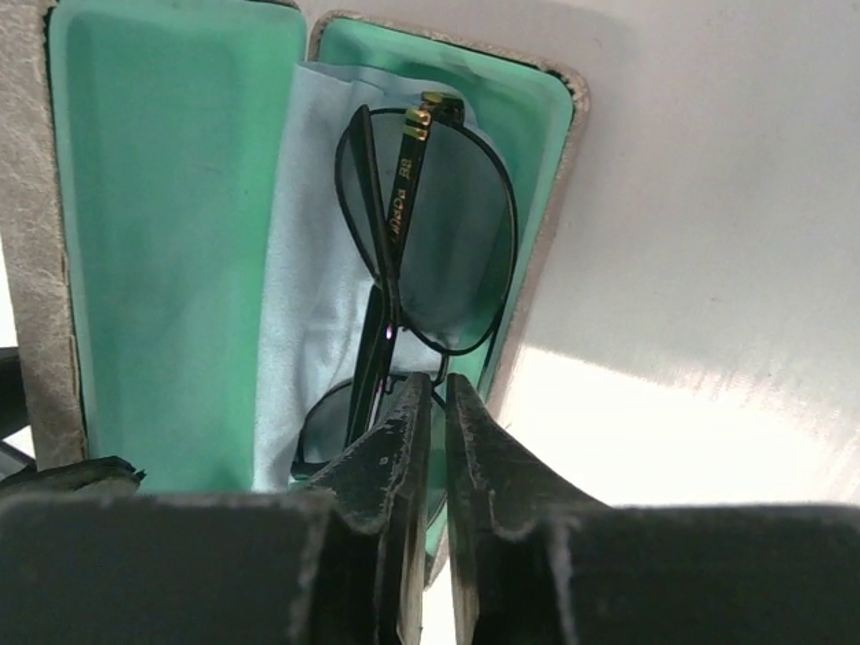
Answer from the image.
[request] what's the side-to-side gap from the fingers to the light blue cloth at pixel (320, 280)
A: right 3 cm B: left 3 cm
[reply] B
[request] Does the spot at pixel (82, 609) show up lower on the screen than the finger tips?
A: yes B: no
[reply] A
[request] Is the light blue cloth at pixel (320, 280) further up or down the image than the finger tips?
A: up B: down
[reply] A
